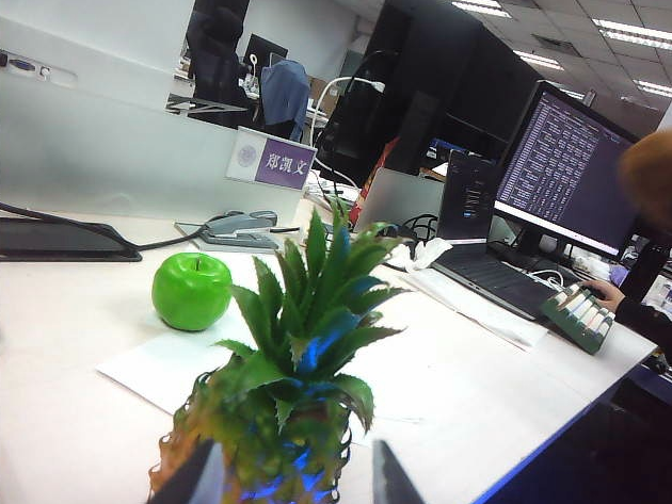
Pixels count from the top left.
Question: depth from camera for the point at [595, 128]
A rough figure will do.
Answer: 55 inches

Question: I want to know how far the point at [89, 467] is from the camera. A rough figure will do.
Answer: 12 inches

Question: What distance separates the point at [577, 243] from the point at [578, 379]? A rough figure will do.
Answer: 35 inches

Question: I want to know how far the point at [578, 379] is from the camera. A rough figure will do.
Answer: 30 inches

